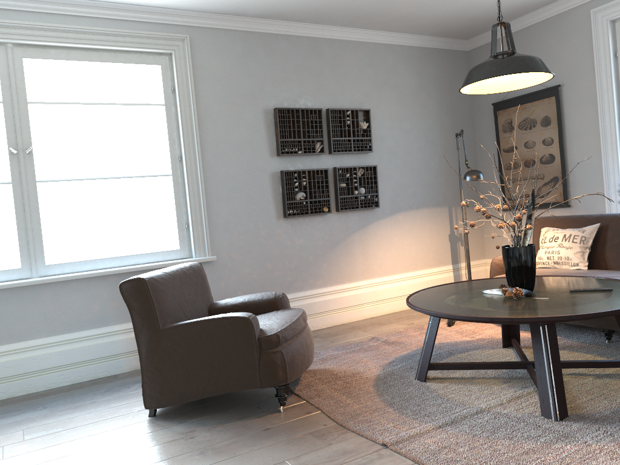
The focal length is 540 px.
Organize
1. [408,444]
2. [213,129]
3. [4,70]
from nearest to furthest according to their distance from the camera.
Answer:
1. [408,444]
2. [4,70]
3. [213,129]

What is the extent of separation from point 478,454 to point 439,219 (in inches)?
144

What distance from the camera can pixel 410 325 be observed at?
4.64 metres

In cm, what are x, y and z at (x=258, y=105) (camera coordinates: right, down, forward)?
(-44, -107, 463)

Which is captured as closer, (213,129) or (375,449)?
(375,449)

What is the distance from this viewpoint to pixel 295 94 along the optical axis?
4.82 metres

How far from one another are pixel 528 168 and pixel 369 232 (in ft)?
5.65

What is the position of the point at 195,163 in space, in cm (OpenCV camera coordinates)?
(-92, -53, 432)

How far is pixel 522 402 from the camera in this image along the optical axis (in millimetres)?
2675

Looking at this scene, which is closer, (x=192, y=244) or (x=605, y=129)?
(x=192, y=244)

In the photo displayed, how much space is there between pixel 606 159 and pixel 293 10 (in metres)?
2.96

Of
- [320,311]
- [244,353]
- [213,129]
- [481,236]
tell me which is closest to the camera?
[244,353]

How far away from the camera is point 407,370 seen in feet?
11.0

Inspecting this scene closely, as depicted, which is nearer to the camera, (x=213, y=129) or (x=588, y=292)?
(x=588, y=292)

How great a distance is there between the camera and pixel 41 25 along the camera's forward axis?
378 cm

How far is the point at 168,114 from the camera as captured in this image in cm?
428

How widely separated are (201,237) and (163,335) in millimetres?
1501

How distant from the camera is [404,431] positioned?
2.48 meters

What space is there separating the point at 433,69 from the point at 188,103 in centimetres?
271

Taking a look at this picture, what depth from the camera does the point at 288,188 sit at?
4710 millimetres

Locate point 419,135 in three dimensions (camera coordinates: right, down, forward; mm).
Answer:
(1131, -958, 5528)

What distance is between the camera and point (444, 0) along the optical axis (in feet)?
15.0

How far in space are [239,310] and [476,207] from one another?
5.32ft
